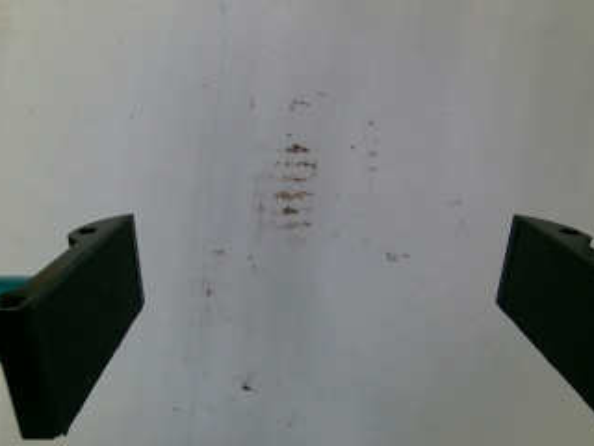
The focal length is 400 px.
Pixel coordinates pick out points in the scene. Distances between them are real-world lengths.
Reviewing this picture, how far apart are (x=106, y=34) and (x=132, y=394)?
10.92 inches

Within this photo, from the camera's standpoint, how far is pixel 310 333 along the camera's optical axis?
29.5 centimetres

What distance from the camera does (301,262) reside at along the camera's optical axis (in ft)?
0.968

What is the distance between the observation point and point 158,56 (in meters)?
0.300

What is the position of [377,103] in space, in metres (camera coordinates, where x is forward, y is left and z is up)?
(0.290, -0.058, 0.086)

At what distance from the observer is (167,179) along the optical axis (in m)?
0.300

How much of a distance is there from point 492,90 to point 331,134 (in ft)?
0.383

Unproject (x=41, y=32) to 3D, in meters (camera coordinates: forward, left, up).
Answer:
(0.305, 0.199, 0.148)

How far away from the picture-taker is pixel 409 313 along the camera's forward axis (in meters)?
0.291

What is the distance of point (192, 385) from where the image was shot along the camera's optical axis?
0.302 meters

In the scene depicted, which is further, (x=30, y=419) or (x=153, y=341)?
(x=153, y=341)

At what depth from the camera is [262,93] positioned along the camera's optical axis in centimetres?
29.5

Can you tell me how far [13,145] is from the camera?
0.308 meters

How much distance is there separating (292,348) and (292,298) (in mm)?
37

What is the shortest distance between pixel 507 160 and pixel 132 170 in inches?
10.74

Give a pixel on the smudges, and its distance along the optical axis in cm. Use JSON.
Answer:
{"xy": [290, 183], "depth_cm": 29.5}

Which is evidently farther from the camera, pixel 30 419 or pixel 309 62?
pixel 309 62
